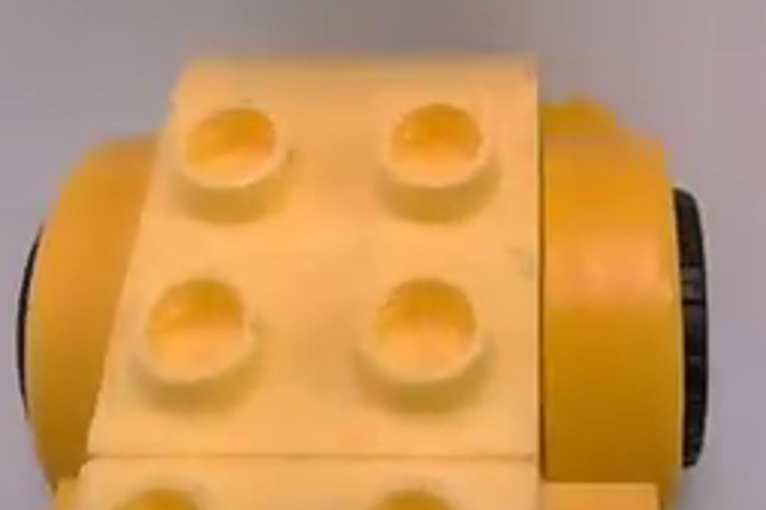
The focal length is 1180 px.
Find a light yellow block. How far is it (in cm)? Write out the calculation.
Location: (333, 276)
Endpoints: (133, 254), (537, 259)
Size in pixels = √((537 - 133)² + (259 - 254)²) = 404 px
Actual size ≈ 3.2 cm
Distance = focal length × actual size / size in pixels = 1180 × 3.2 / 404 = 9.3 cm
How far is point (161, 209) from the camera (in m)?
0.095
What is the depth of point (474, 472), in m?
0.081
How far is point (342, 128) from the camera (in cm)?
10.0
